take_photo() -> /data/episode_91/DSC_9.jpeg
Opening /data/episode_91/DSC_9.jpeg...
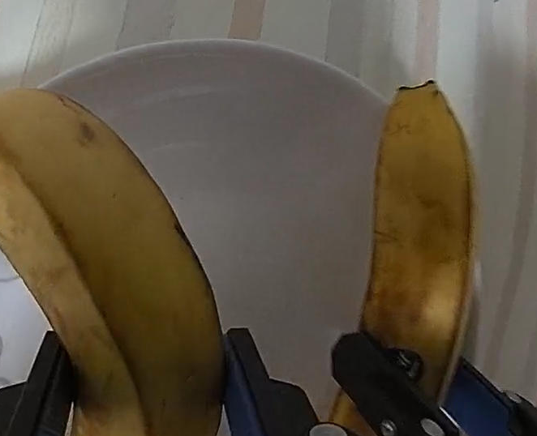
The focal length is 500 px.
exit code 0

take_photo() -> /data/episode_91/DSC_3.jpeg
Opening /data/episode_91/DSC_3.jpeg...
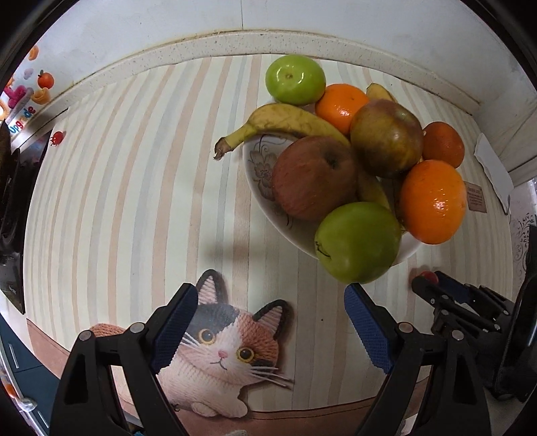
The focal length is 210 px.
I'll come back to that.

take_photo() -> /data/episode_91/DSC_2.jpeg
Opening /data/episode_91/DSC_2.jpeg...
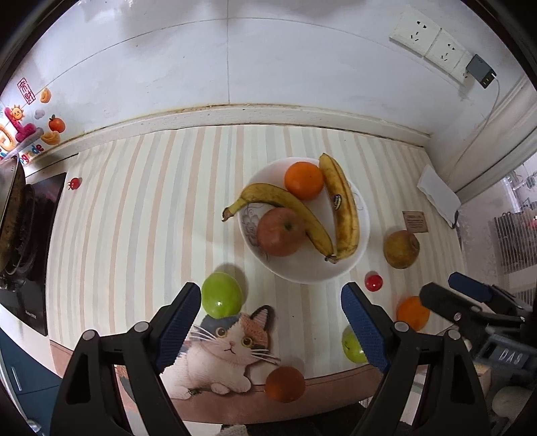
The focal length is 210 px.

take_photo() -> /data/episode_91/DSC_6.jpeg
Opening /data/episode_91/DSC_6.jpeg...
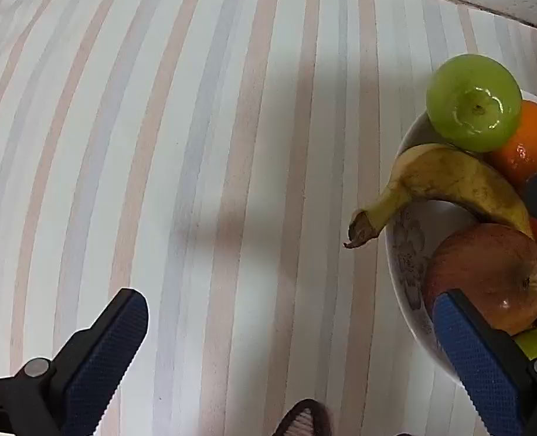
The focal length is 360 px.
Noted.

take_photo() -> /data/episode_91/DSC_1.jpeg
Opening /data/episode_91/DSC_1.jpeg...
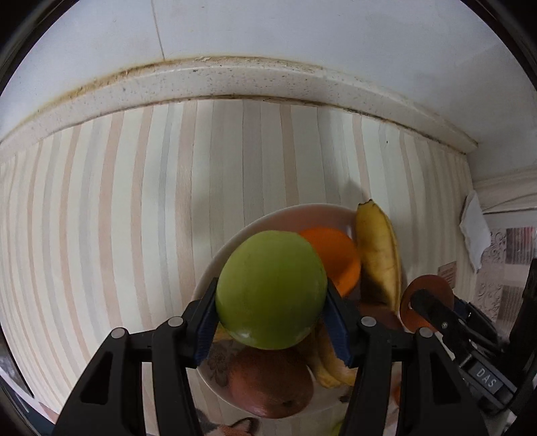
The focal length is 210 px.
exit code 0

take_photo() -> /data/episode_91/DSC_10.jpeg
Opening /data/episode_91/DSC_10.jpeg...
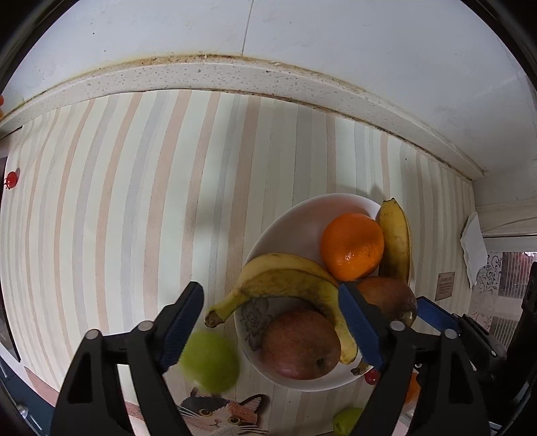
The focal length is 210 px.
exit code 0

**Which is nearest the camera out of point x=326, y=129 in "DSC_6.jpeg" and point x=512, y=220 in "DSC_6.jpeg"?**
point x=512, y=220 in "DSC_6.jpeg"

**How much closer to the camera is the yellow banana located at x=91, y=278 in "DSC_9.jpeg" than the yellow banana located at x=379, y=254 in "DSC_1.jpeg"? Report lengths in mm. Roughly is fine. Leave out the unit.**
50

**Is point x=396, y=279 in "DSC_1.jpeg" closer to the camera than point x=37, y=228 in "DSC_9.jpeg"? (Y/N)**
N

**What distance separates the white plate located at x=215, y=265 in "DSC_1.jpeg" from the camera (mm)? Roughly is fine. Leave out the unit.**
131

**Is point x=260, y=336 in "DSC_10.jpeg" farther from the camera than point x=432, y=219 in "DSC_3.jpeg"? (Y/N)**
Y

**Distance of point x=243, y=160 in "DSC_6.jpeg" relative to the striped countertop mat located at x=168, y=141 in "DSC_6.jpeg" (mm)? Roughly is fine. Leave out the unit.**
51

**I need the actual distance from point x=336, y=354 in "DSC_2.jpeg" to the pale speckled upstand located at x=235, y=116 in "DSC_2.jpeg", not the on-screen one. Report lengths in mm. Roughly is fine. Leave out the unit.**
460

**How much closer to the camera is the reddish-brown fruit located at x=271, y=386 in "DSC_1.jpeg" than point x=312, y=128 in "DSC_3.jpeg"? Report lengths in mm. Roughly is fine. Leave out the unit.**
57

